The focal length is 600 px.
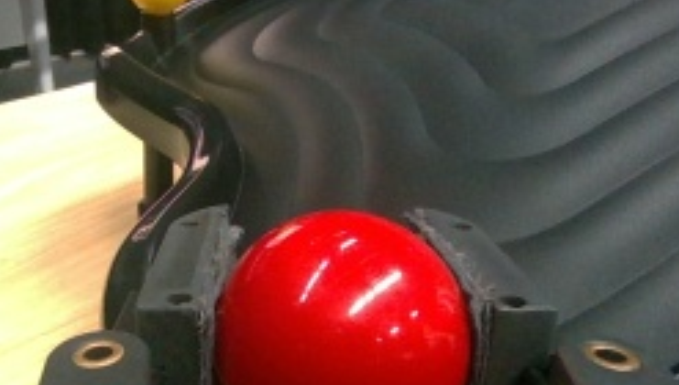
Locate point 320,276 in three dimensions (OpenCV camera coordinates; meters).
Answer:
(-0.003, 0.011, 0.079)

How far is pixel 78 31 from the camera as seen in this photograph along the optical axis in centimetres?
221.7

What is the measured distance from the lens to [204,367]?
0.246 ft

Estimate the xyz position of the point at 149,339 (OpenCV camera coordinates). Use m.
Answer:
(-0.024, 0.019, 0.073)

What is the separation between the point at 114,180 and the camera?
372 millimetres

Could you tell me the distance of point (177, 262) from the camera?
0.09m

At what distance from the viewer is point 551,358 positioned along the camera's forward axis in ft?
0.26

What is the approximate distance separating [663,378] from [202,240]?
64 mm

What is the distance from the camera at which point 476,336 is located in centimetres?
8.3

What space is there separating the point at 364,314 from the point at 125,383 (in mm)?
30

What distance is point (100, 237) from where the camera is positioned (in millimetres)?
316

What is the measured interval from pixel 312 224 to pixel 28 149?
1.220ft

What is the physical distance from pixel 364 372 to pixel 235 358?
17 millimetres

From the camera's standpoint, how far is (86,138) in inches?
16.48

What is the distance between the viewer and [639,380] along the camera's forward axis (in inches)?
2.77

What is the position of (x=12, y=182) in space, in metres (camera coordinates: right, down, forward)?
(-0.204, -0.007, 0.352)
